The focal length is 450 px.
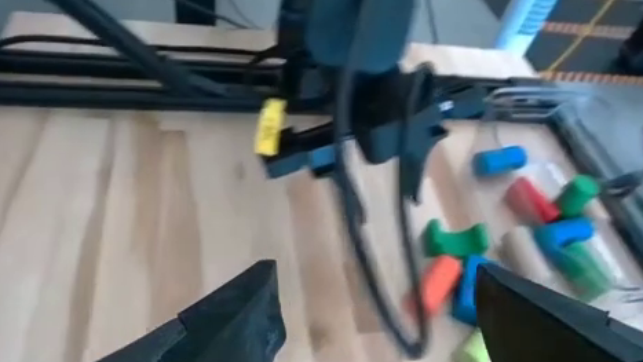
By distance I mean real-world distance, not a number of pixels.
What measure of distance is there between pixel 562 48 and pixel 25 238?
2.950 m

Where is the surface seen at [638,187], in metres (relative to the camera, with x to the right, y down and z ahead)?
(0.419, 0.009, 0.569)

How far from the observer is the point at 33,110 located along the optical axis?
1.627 feet

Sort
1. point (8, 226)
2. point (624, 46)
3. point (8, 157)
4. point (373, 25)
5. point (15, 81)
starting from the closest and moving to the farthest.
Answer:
point (373, 25), point (8, 226), point (8, 157), point (15, 81), point (624, 46)

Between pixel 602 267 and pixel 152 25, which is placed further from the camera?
pixel 152 25

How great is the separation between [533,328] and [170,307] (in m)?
0.356

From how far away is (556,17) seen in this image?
2.936m

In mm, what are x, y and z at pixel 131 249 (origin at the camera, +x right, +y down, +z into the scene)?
(-172, 63, 409)

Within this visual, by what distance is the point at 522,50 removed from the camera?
2.056 meters

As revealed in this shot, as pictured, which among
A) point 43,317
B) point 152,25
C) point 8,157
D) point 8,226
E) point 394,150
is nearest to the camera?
point 394,150

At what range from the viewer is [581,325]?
68 millimetres

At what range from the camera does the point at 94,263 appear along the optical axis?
1.296 feet

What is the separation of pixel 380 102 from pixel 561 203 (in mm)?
322

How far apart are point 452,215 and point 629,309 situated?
8.54 inches

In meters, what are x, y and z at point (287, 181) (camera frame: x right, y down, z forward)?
(-0.037, 0.000, 0.497)

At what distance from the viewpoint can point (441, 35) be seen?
250.0cm

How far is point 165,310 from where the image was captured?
378mm

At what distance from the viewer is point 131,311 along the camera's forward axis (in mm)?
372

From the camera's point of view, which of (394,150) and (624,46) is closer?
(394,150)

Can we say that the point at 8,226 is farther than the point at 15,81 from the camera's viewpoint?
No

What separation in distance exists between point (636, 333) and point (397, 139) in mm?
236

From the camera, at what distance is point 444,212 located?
509 mm

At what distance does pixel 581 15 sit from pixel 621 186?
3062mm
